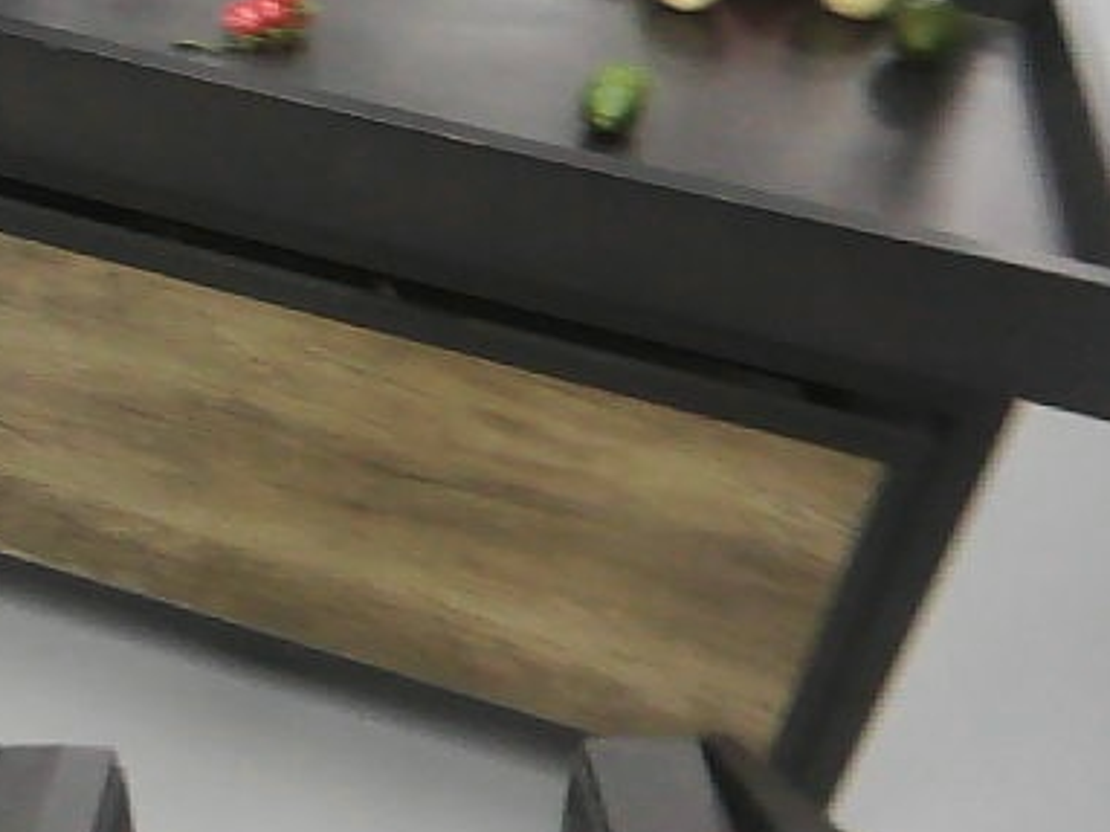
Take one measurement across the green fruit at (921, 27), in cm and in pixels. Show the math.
Real size ≈ 6.8 cm
Opposite edges: (894, 27), (966, 27)
Apparent size = 966 − 894 = 72 px
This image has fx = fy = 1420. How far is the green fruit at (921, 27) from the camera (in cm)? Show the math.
Distance = focal length × real size ÷ apparent size = 1420 × 6.8 ÷ 72 = 134.1 cm
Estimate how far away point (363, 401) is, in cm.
124.1
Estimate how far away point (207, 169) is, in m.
1.069
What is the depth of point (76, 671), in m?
1.543
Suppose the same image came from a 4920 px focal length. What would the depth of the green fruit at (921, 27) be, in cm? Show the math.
Distance = focal length × real size ÷ apparent size = 4920 × 6.8 ÷ 72 = 464.7 cm
